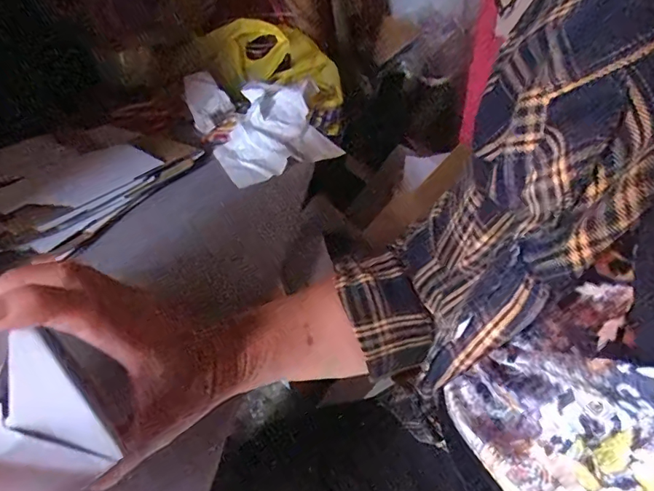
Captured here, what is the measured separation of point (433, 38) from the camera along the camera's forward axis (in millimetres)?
1184

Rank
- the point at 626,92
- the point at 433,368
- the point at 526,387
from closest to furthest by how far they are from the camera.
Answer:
the point at 626,92 < the point at 526,387 < the point at 433,368

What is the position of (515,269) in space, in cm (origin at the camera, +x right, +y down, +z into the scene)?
(7.8, 1.0, 19.5)

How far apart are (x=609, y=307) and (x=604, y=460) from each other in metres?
0.055

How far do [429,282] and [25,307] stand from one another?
23.4 cm

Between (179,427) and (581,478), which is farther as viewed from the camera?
(179,427)

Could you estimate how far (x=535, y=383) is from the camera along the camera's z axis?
0.612ft

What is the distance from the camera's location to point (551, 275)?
17.9 cm

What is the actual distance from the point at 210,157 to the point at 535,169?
565 millimetres

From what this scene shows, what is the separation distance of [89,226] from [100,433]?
38.3 cm

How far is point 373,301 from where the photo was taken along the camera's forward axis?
33.3 cm

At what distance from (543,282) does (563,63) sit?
3.16 inches

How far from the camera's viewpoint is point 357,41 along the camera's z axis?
1287mm

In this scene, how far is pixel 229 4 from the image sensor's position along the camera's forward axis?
0.826 meters

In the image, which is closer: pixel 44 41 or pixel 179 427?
pixel 179 427

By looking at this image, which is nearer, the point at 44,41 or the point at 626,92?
the point at 626,92

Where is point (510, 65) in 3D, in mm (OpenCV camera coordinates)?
(81, -80, 208)

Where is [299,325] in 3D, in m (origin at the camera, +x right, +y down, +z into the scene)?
(-0.019, 0.055, 0.320)

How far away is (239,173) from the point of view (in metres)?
0.637

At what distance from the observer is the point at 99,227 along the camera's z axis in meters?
0.551

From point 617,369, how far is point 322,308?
205 mm

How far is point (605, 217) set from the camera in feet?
0.530

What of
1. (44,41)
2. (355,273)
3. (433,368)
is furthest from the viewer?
(44,41)
